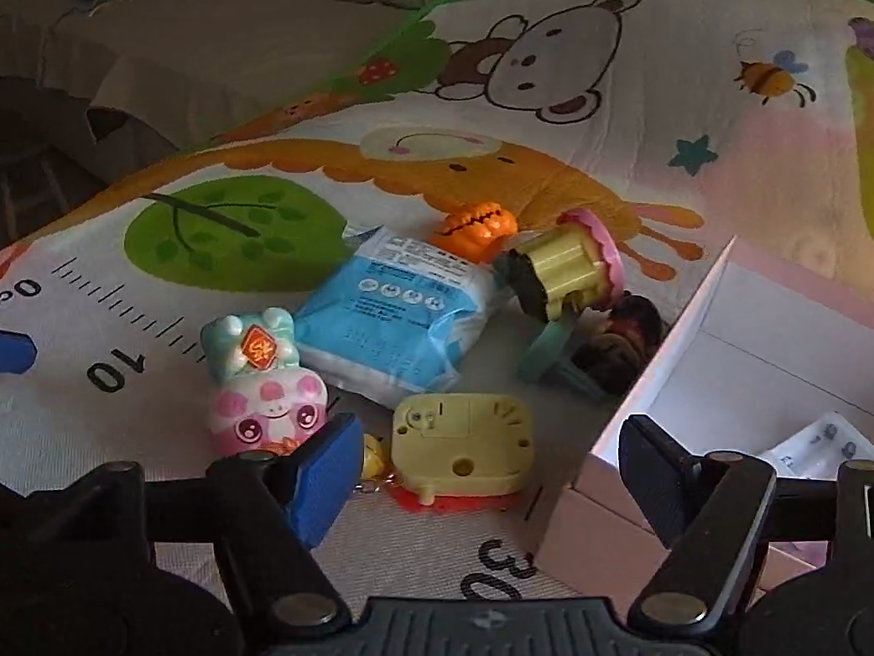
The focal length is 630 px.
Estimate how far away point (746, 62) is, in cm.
54.0
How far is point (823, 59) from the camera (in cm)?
50.3
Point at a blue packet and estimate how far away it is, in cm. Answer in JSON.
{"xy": [389, 329], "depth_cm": 26.5}
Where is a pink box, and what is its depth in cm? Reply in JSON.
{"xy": [772, 347], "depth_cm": 33.4}
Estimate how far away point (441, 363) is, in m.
0.269
